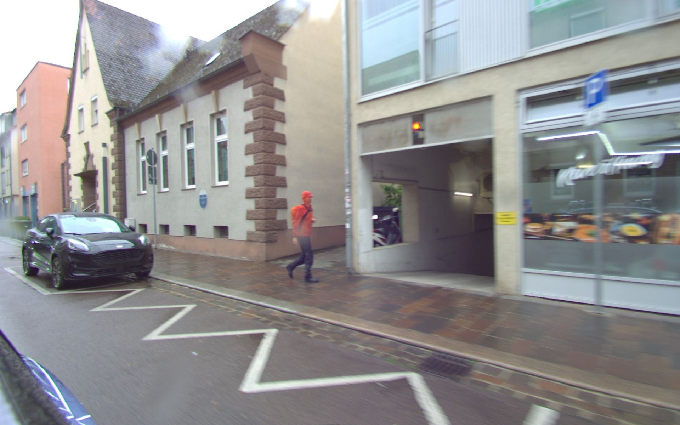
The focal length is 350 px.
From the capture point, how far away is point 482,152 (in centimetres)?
1250

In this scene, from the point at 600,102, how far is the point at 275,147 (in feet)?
24.6

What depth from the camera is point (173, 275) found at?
523 inches

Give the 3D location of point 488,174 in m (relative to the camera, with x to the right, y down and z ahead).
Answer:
(5.19, -1.19, 11.89)

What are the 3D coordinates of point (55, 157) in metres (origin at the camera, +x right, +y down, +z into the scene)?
(-20.14, -3.80, 25.44)

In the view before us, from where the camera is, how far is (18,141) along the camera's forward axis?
3437cm

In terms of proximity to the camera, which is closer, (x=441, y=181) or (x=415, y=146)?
(x=415, y=146)

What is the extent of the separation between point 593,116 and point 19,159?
129ft

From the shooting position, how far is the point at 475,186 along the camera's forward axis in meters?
12.7

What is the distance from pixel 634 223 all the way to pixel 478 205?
8077 mm

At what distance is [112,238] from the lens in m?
7.23

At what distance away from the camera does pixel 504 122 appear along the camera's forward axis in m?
5.60

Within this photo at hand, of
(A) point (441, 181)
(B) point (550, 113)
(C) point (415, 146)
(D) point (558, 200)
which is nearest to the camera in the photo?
(D) point (558, 200)

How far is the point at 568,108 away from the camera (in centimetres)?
543

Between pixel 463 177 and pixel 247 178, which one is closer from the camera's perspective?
pixel 247 178

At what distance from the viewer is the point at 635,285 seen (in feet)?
15.2

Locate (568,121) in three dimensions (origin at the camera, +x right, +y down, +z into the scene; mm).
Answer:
(3387, -1263, 5106)

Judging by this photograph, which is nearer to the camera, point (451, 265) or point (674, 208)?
point (674, 208)

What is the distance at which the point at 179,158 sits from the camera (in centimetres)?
1282

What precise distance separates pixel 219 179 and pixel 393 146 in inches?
268

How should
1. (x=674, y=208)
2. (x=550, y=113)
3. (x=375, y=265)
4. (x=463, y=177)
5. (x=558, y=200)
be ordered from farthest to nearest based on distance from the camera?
(x=463, y=177) → (x=375, y=265) → (x=550, y=113) → (x=558, y=200) → (x=674, y=208)

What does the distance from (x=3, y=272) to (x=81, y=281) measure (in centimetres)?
361

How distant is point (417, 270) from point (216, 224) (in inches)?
251
